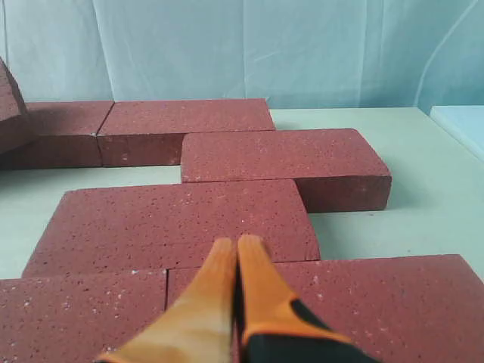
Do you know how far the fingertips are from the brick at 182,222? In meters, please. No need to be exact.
0.22

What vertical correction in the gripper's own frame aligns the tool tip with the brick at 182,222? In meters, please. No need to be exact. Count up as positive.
-0.09

